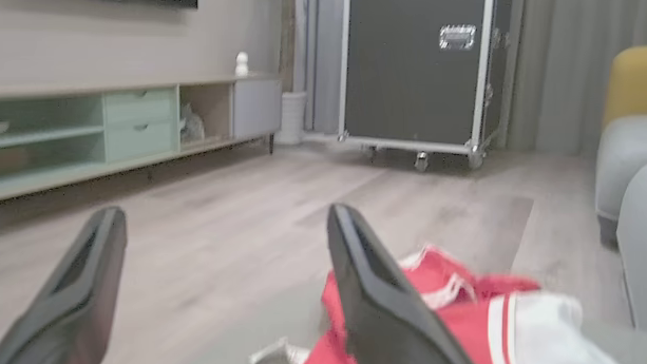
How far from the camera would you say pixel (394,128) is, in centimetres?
287.2
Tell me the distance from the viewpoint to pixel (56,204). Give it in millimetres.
2012
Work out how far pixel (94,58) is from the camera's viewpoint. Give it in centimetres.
228.3
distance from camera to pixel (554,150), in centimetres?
367.1
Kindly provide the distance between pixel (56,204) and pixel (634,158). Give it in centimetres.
209.0
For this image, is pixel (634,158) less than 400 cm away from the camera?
Yes
